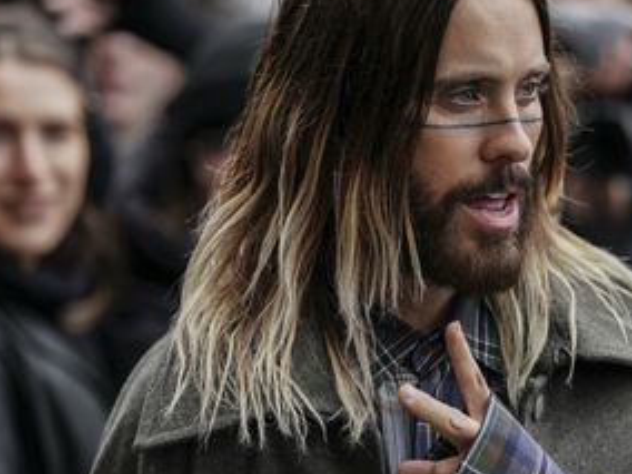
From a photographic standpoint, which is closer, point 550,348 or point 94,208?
point 550,348

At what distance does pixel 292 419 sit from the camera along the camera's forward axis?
6966mm

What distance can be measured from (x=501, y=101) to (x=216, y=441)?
1.92 feet

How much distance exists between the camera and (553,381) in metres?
7.27

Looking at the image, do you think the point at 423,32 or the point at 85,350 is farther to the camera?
the point at 85,350

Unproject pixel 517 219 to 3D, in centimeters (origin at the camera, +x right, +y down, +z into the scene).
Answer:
(27, -2, 715)

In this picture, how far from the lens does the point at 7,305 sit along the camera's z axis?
10563 mm

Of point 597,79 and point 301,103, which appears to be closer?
point 301,103

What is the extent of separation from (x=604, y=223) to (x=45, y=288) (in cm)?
139

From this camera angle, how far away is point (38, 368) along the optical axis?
10.3 m

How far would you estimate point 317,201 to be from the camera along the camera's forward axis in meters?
7.26

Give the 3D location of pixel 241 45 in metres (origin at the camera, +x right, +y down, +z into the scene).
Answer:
(-0.16, -0.41, 11.42)

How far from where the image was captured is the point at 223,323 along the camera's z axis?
7176mm

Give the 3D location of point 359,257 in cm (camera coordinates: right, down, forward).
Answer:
(6, 3, 719)

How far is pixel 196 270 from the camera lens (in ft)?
24.2

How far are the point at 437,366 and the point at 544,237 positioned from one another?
0.87ft

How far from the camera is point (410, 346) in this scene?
24.0 ft

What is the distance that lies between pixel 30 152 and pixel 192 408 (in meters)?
3.76

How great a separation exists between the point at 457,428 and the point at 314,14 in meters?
0.72

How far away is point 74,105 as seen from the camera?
434 inches

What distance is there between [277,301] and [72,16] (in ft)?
18.4
